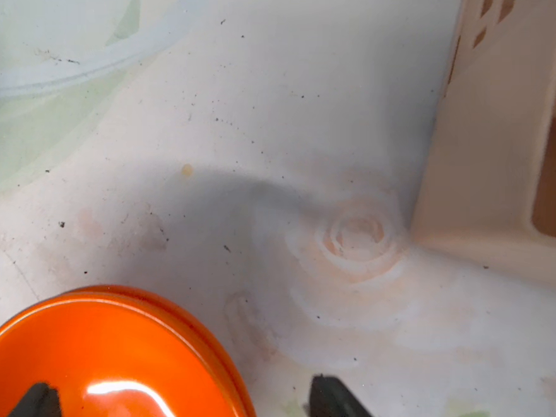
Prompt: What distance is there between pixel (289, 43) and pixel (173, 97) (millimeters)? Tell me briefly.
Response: As the crow flies, pixel (289, 43) to pixel (173, 97) is 69 millimeters.

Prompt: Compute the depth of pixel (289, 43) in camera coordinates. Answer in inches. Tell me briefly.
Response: Pixel (289, 43) is at a depth of 9.1 inches.

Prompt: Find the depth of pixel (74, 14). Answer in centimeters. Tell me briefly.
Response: Measured from the camera, pixel (74, 14) is 22.3 centimeters away.

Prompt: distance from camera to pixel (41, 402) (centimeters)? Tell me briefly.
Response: Along the camera's viewing axis, pixel (41, 402) is 8.3 centimeters out.

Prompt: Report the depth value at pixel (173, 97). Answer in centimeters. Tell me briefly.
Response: The range from the camera to pixel (173, 97) is 22.3 centimeters.

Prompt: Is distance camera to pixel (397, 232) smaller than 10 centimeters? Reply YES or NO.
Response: NO

